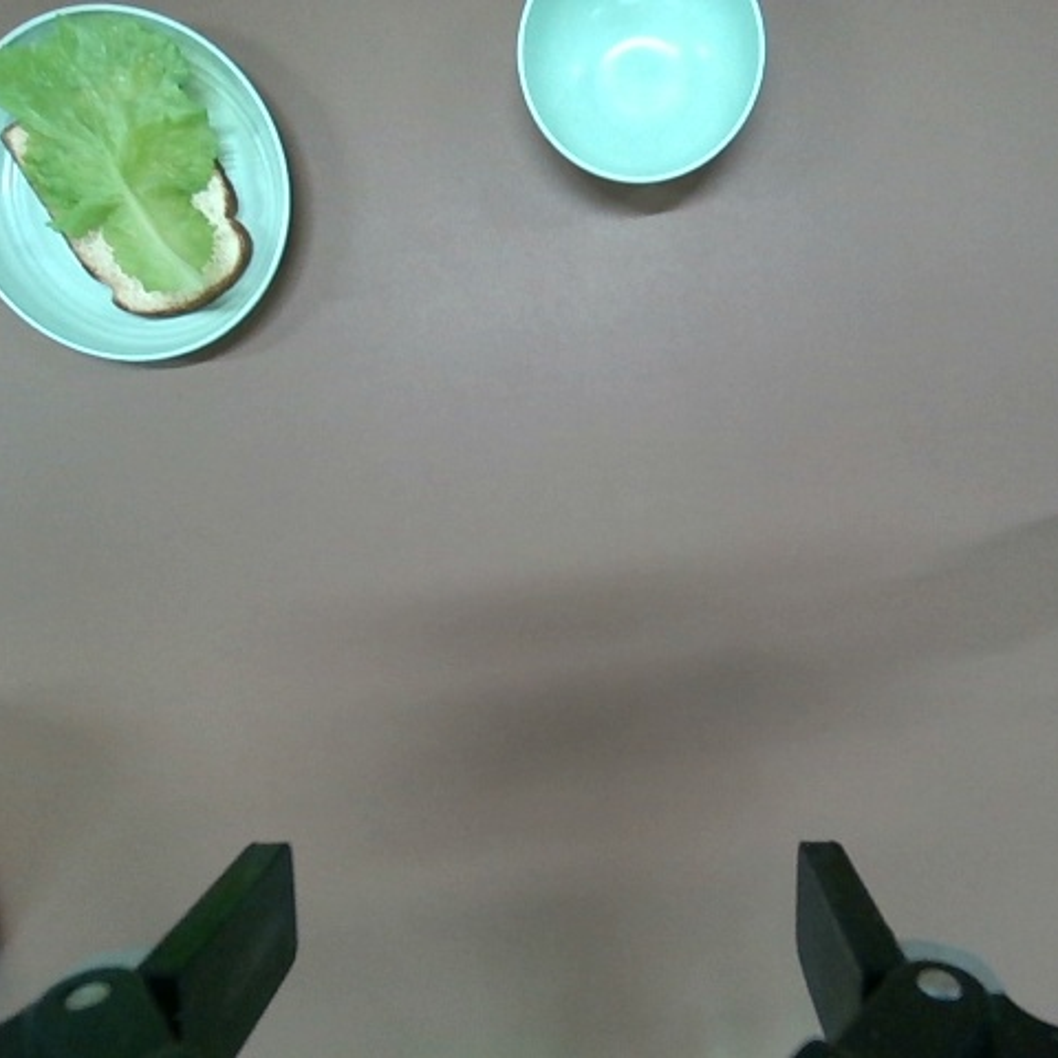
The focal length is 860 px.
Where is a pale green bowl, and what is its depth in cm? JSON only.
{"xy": [635, 87], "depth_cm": 51.3}
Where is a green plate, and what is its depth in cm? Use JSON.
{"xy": [25, 258], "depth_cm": 53.0}
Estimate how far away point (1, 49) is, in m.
0.488
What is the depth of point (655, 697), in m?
0.590
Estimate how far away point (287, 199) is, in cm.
51.3
